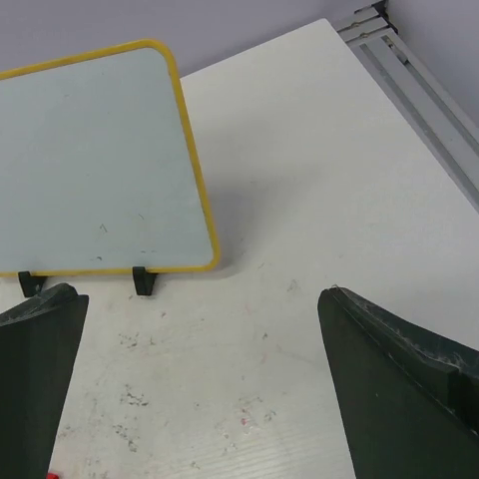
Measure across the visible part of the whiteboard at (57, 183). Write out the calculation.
Physical size: about 20.6 cm
Opposite edges: (30, 66), (78, 272)
Apparent size = sqrt((78 - 30)^2 + (272 - 66)^2) = 212 px
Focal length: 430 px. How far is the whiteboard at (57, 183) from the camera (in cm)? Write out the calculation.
Depth = focal length * physical size / apparent size = 430 * 20.6 / 212 = 41.8 cm
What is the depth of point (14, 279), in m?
0.52
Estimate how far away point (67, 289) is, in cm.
13.2
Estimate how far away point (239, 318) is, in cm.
40.7
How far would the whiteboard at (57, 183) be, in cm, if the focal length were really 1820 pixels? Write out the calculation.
Depth = focal length * physical size / apparent size = 1820 * 20.6 / 212 = 176.8 cm
